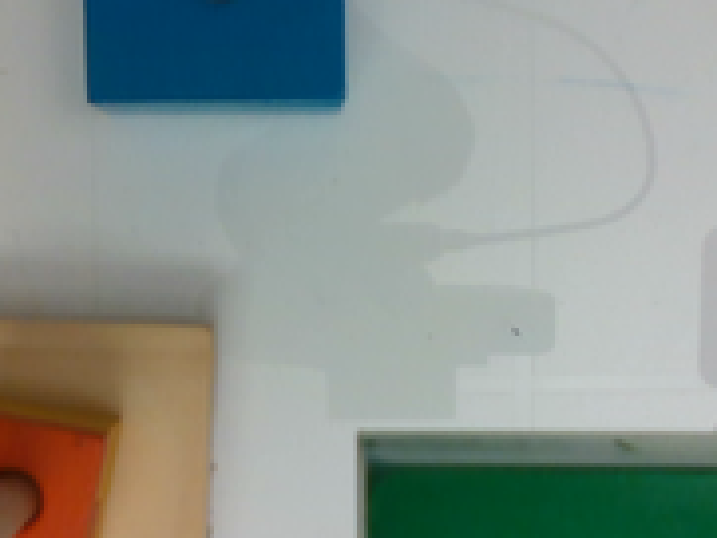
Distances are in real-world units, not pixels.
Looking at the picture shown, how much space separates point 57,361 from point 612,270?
0.16 metres

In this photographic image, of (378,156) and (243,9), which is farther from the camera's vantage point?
(378,156)

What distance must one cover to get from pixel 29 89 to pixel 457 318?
142mm

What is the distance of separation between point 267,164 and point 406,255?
1.92 inches

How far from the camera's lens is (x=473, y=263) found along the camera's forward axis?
1.175 feet

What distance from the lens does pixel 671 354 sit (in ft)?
1.18

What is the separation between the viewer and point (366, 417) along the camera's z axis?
35.8 centimetres

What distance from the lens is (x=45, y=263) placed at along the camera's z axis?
0.35 meters

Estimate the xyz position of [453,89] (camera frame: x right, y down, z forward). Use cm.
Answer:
(2.8, -5.3, 35.6)

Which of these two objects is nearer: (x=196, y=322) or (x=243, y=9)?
(x=243, y=9)

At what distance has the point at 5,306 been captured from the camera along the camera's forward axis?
0.35 m

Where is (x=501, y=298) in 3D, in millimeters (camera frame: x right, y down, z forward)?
(42, 9, 359)

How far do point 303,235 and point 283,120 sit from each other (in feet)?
0.11

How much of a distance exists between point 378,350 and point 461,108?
75 millimetres

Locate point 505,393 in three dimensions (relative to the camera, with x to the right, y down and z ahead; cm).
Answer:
(4.3, 3.7, 36.0)

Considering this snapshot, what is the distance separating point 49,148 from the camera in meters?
0.35

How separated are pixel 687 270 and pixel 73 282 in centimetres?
18.0

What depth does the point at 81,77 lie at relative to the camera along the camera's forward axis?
35.3 centimetres

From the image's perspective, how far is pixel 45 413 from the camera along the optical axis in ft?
1.06

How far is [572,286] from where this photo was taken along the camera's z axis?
359 mm

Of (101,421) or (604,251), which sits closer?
(101,421)
